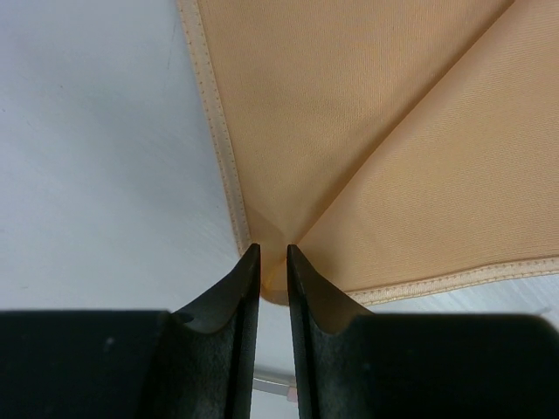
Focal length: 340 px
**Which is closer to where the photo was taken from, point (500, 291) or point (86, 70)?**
point (86, 70)

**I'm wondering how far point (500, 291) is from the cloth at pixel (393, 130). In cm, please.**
10

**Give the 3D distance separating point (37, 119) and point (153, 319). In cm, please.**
15

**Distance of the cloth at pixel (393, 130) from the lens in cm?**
13

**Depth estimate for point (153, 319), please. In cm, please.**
3

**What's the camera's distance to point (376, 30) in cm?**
11

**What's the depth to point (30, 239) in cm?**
18

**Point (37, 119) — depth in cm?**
15

